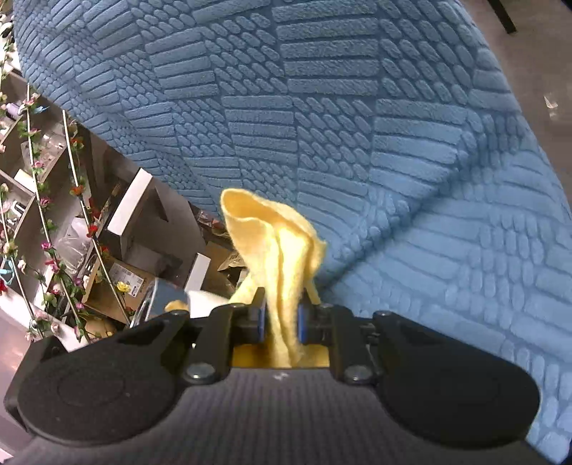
I'd like the distance from the camera to the spot at pixel <246, 250>. Answer in cm. 12.5 cm
Need depth of the spot at pixel <172, 242> from the camera. Answer in cm. 86.0 cm
Please tell me the depth of the spot at pixel <400, 205> as seen from the camera. Answer in cm. 16.7 cm
If you stretched a string from the spot at pixel <172, 242> straight to the spot at pixel <319, 317>, how long would it be? Answer in cm. 85.7 cm
Which is at less depth: the spot at pixel <440, 190> or the spot at pixel <397, 43>? the spot at pixel <397, 43>
Straight-line distance, the spot at pixel <440, 190> to the spot at pixel <246, 250>? Answer in cm. 12.7 cm
Is the spot at pixel <142, 249> located more distant from the camera compared to the spot at pixel <319, 317>? Answer yes or no. yes
